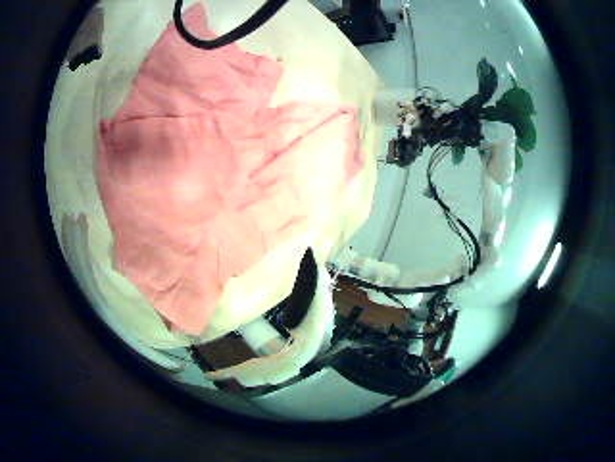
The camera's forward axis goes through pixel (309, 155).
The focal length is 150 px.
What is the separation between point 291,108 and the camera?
20.9 cm

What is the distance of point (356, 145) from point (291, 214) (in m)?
0.315

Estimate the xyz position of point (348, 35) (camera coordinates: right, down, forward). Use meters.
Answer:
(0.353, -1.091, 1.051)

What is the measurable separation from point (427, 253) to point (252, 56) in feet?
5.761

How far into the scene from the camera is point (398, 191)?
3.620 ft

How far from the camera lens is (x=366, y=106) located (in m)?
0.495

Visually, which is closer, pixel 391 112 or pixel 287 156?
pixel 287 156

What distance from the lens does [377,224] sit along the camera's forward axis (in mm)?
1243

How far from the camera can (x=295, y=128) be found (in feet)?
0.757

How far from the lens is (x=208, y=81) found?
0.112 m

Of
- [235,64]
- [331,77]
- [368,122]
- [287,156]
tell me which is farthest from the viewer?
[368,122]

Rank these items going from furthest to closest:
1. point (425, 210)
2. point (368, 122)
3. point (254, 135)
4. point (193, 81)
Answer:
point (425, 210) → point (368, 122) → point (254, 135) → point (193, 81)

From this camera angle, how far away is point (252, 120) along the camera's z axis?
0.164 metres

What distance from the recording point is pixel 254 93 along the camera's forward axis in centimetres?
15.6

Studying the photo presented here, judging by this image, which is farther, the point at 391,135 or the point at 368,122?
the point at 391,135

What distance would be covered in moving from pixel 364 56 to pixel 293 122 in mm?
1361

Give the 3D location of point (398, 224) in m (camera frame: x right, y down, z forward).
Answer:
(0.808, 0.620, 1.115)

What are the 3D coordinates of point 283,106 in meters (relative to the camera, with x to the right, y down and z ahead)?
(-0.039, -0.073, 0.208)

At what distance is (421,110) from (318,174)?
1.009 ft

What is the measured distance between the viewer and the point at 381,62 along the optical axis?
3.418ft

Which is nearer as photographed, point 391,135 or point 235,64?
point 235,64

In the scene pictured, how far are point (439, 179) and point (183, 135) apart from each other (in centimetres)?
139.3

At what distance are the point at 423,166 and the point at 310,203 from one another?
112.6cm
